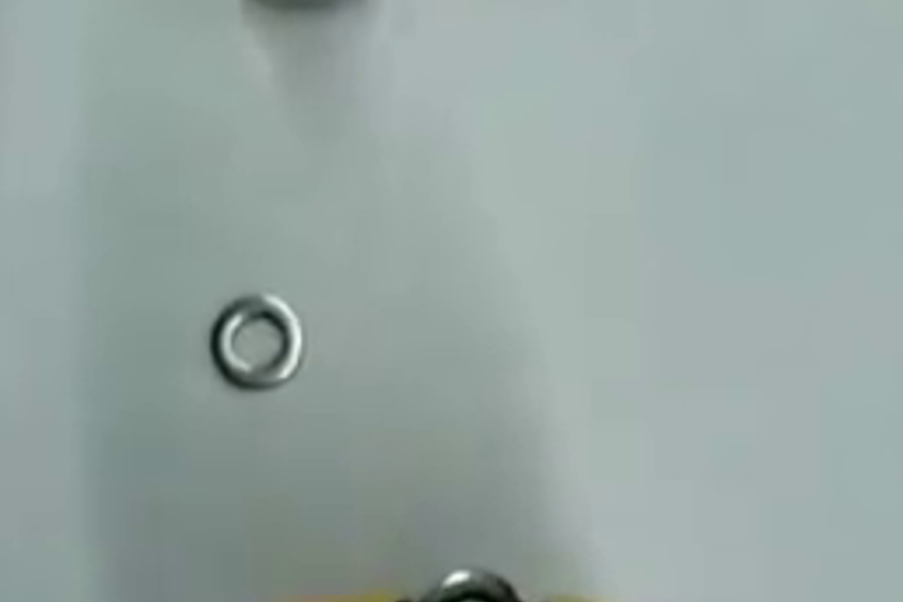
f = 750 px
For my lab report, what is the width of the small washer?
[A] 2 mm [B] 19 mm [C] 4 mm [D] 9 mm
B
